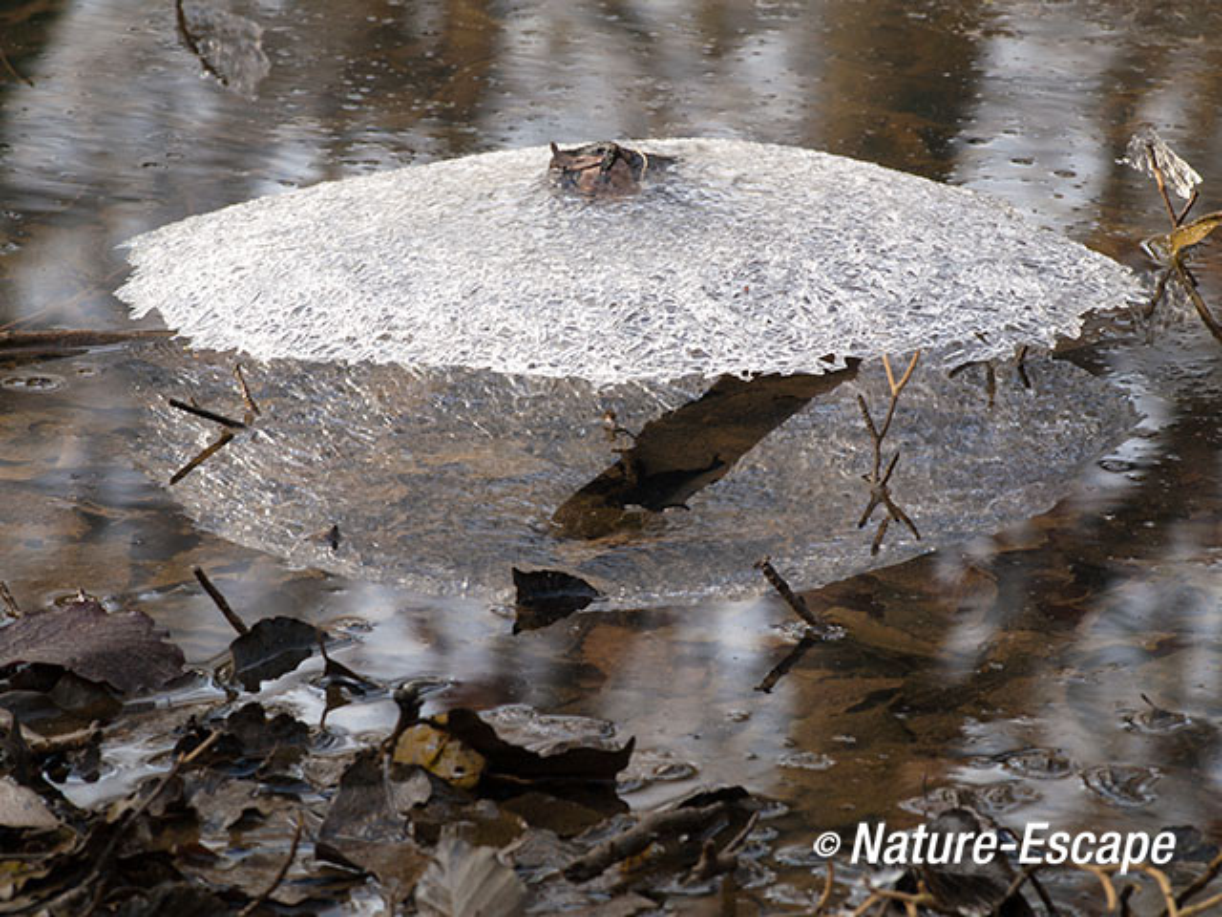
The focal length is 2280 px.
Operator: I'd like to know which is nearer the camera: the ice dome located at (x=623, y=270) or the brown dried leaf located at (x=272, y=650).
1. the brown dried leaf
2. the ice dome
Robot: 1.
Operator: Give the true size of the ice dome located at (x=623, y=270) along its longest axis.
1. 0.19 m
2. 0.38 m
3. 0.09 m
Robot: 2.
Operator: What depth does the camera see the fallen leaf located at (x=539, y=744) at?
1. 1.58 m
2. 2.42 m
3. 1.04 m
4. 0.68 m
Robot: 4.
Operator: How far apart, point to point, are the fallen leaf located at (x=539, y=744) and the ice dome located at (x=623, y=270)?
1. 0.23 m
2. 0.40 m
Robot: 1.
